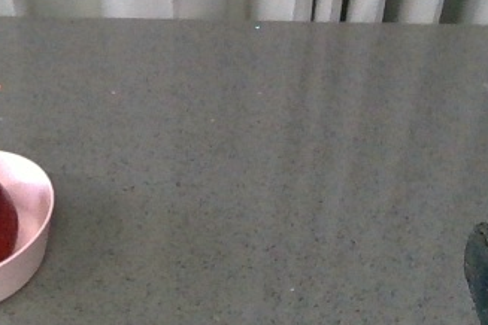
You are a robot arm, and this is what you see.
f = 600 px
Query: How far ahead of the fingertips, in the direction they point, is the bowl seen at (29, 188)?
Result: 0.266 metres.
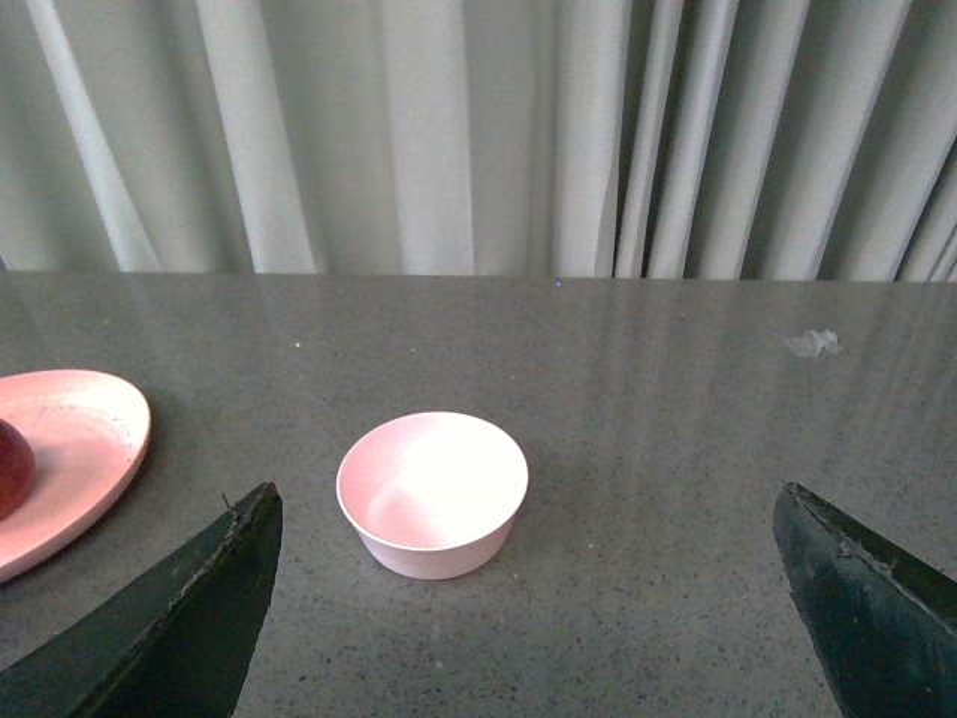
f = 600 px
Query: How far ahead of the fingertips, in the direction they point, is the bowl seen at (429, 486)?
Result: 0.252 metres.
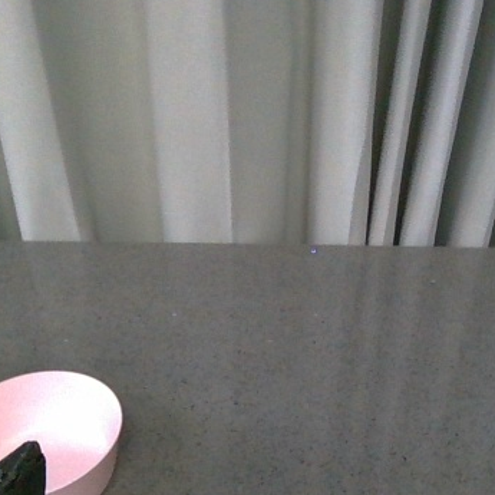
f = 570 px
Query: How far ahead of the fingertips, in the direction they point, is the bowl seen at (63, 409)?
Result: 0.271 metres.
